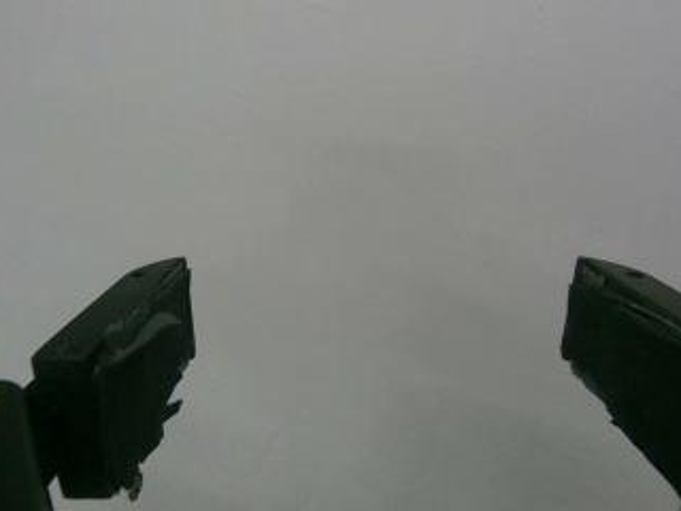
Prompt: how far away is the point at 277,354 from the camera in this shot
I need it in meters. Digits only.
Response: 0.170

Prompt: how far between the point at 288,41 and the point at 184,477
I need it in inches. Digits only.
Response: 8.7

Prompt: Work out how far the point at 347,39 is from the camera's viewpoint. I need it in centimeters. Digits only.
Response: 25.0

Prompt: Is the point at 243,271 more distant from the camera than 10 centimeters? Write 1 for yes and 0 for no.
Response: 1

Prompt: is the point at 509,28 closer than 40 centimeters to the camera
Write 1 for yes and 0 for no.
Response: 1

